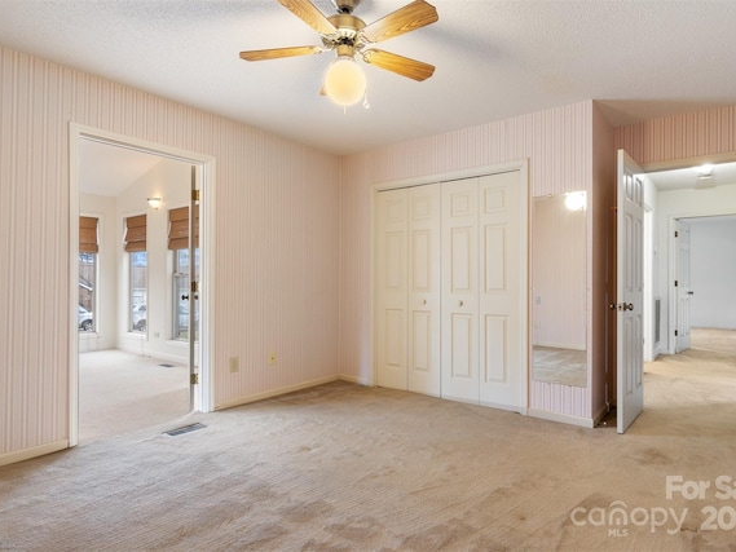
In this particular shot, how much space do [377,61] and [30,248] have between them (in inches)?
92.9

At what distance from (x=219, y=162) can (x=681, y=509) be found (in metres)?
3.89

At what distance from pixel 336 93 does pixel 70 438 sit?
2.74m

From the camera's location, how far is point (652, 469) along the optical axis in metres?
2.55

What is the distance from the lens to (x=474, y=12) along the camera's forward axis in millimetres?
2258

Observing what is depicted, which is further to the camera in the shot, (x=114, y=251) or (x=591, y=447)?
(x=114, y=251)

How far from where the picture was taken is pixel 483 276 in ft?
13.0

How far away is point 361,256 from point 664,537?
11.5 feet

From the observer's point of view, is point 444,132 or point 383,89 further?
point 444,132

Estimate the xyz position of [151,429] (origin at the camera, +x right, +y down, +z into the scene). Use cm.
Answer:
(-158, 113, 336)

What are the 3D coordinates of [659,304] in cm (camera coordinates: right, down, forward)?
(414, 41, 625)

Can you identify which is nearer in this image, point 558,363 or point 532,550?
point 532,550

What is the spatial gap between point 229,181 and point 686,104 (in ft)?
12.2

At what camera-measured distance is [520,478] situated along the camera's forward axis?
2.46 meters

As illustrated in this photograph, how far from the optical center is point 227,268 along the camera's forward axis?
12.8ft

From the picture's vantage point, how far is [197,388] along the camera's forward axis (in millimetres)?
3858

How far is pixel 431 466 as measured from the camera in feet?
8.68

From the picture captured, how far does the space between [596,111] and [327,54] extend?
214 cm

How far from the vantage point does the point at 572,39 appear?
2.49 meters

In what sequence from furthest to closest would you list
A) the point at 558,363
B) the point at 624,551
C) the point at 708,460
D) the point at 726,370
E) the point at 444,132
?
the point at 726,370
the point at 444,132
the point at 558,363
the point at 708,460
the point at 624,551

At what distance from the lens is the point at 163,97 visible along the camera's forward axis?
3.45m

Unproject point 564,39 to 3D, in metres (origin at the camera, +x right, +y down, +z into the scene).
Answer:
(1.11, -1.33, 2.49)

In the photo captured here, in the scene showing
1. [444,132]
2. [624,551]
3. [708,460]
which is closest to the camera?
[624,551]
